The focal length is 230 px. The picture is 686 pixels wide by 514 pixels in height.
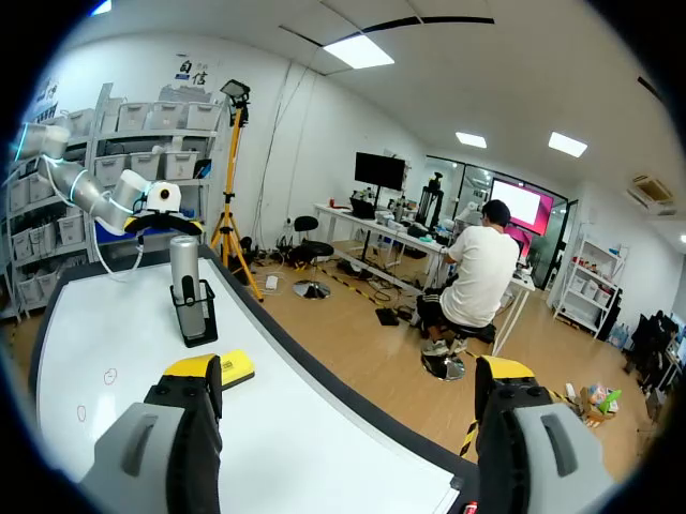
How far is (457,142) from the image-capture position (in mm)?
4184

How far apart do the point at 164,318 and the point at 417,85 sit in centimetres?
348.5

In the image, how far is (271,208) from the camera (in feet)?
8.98

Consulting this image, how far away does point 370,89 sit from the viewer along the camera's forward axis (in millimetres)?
2785

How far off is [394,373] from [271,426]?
1324mm

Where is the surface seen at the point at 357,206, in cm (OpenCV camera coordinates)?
(9.4, -57.9, 229.6)

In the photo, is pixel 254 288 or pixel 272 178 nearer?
pixel 254 288

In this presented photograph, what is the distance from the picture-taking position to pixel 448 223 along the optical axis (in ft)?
10.74

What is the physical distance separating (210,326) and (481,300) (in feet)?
4.29

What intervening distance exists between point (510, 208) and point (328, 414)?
2062 millimetres

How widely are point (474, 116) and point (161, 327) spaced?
13.500 ft

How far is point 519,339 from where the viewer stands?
1934mm

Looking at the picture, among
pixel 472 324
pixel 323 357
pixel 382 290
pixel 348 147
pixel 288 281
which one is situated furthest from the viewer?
pixel 348 147

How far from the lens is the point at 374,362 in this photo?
1.46m

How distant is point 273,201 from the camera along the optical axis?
2.73 meters

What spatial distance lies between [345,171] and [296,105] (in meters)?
1.40

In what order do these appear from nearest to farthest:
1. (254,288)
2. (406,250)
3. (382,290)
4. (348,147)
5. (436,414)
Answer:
(436,414)
(254,288)
(382,290)
(348,147)
(406,250)

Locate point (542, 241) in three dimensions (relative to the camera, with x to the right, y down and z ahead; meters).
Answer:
(4.582, -0.485, 3.847)

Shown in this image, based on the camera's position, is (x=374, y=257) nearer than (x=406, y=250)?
Yes

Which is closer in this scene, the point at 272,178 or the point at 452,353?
the point at 452,353

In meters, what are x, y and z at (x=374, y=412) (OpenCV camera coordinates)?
(0.041, 0.237, 0.297)

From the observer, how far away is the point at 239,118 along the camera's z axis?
140.5 cm

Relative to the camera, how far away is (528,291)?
124.0 cm
